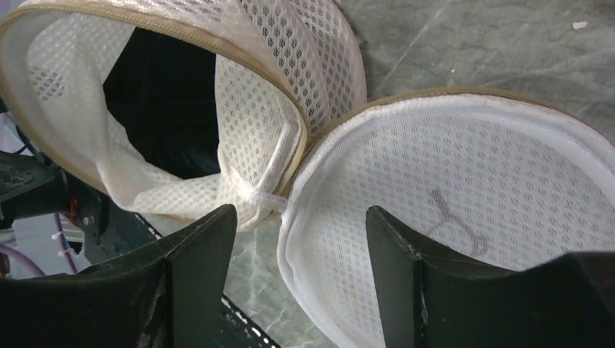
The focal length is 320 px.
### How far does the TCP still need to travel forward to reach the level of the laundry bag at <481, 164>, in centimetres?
1.4

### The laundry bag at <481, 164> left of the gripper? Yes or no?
no

